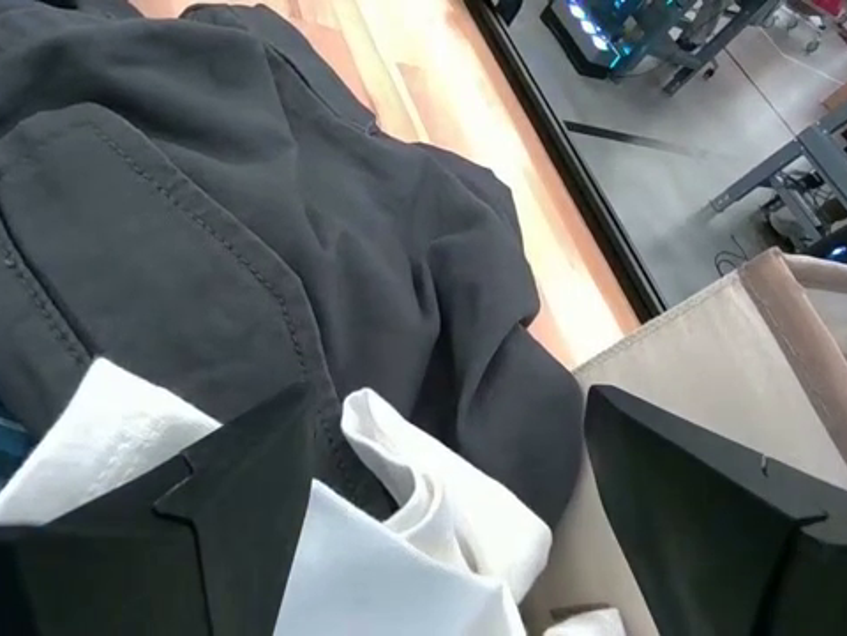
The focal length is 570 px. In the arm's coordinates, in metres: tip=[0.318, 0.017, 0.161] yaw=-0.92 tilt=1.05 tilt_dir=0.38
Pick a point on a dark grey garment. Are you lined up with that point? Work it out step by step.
Dark grey garment: pixel (193, 230)
Going straight down, the gripper lands at: (382, 476)
Offset right in the image ~ -0.056 m
Offset up in the image ~ 0.057 m
Image right, in the arm's axes = (cos(yaw), sin(yaw)) = (cos(-0.92), sin(-0.92)) = (0.606, -0.796)
Image up, in the arm's axes = (-sin(yaw), cos(yaw)) = (0.796, 0.606)
Move = offset right * image right + offset up * image up = -0.056 * (0.606, -0.796) + 0.057 * (0.796, 0.606) = (0.011, 0.079) m
Goal = tip + move = (0.318, 0.017) + (0.011, 0.079) = (0.329, 0.096) m
Distance to move = sqrt(0.011**2 + 0.079**2) = 0.080 m
Lined up (within 0.02 m)? 0.080 >= 0.02, so no
